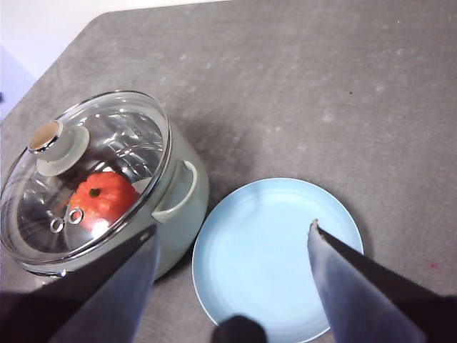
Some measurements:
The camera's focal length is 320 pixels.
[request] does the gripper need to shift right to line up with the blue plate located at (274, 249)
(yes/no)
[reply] Yes.
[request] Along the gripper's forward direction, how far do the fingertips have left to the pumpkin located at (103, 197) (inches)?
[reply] Around 9.6 inches.
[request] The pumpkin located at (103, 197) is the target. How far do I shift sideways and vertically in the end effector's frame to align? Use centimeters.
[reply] 16.0 centimeters to the left and 10.2 centimeters down.
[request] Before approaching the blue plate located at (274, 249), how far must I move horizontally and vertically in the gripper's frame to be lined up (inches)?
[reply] 2.0 inches to the right and 6.4 inches down.
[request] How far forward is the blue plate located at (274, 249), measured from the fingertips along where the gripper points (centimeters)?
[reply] Around 21.9 centimeters.
